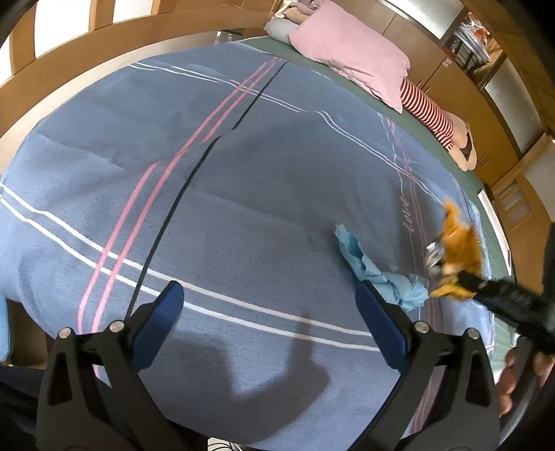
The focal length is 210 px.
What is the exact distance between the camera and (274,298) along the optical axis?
0.510 feet

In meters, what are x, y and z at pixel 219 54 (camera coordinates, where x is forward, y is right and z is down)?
(0.347, -0.108, -0.368)

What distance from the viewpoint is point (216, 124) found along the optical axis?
0.224 meters

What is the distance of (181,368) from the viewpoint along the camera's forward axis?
10.9 centimetres

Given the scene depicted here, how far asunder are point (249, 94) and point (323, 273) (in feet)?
0.893

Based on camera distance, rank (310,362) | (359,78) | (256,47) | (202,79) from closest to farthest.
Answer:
1. (310,362)
2. (202,79)
3. (256,47)
4. (359,78)

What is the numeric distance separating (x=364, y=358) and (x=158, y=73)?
46.6 cm

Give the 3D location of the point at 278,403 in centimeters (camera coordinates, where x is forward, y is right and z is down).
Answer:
(11.7, 0.7, 13.3)

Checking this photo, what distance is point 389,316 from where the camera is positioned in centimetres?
7.4

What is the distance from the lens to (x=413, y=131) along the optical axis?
56.8 centimetres

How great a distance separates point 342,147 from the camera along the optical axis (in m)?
0.291

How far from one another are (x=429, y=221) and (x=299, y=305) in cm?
30.5

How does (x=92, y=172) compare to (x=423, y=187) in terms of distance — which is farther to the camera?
(x=423, y=187)

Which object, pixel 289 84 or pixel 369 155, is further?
pixel 289 84

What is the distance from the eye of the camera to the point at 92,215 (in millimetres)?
127

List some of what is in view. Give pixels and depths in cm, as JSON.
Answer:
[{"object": "crumpled light blue tissue", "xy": [377, 274], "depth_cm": 17.4}, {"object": "pink pillow", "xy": [350, 62], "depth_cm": 53.3}, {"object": "blanket", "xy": [242, 208], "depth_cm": 18.3}]

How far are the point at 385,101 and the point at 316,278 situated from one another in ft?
2.362

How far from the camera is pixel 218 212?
173 mm
